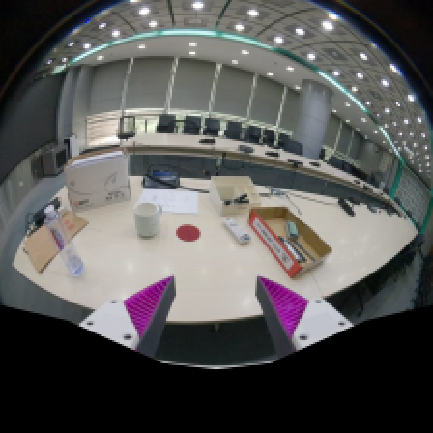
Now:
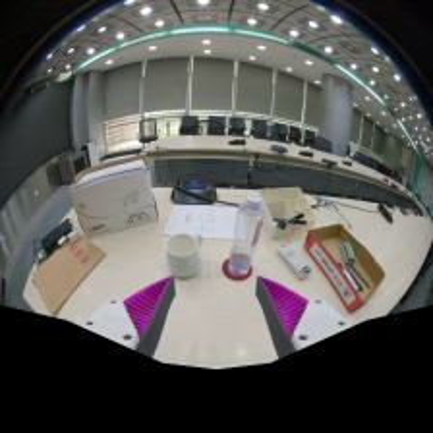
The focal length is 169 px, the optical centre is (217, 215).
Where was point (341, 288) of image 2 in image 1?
[279, 254]
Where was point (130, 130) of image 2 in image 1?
[110, 126]
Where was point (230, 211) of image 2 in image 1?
[189, 194]
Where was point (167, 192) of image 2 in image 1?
[139, 179]
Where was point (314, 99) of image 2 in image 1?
[291, 104]
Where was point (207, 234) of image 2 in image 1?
[168, 209]
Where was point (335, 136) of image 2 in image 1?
[308, 139]
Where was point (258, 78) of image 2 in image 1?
[238, 81]
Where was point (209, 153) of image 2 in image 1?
[180, 150]
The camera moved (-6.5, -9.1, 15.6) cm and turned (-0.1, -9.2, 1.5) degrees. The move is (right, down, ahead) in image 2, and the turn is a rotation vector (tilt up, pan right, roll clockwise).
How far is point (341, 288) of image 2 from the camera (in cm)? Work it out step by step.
Match in image 1: (279, 254)
Lens distortion: too large to triangulate
Depth by eye: about 37.6 cm
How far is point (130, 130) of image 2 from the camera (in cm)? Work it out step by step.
Match in image 1: (110, 126)
Lens distortion: too large to triangulate
Depth by eye: about 414.2 cm
